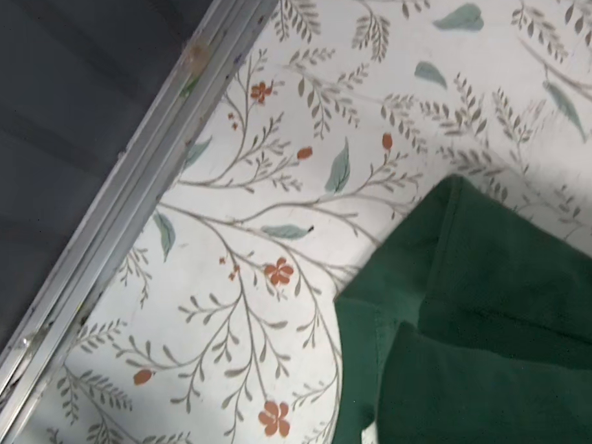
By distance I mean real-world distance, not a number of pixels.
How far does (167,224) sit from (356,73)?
14.3cm

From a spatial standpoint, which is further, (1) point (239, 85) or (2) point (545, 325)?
(1) point (239, 85)

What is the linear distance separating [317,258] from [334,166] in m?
0.053

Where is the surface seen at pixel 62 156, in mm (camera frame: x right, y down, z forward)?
(-143, -38, 317)

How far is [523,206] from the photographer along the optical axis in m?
0.229

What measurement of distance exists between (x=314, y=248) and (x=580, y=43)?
0.650 ft

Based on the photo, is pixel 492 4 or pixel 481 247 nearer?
pixel 481 247

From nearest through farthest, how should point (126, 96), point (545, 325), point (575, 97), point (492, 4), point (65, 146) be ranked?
point (545, 325), point (575, 97), point (492, 4), point (65, 146), point (126, 96)

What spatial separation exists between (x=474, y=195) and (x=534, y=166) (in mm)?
41

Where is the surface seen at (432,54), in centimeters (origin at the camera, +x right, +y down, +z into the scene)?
(8.5, -9.6, 26.2)

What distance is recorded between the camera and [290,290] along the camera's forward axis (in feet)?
0.834

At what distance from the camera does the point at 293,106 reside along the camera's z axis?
0.278 meters

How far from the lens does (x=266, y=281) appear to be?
25.9 centimetres

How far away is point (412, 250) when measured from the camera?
23.4 cm

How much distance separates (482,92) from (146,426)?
264mm

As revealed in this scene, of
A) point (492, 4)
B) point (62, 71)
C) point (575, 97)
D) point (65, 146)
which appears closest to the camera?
point (575, 97)

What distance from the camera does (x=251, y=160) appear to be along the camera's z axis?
0.277 metres

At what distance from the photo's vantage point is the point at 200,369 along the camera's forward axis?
0.258 metres

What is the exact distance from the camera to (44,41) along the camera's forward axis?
0.275 meters

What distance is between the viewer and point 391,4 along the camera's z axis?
275mm

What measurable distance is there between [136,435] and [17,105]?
7.16 inches

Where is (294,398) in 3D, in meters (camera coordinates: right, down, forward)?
(0.001, 0.091, 0.241)

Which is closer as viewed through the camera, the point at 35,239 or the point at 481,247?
the point at 481,247
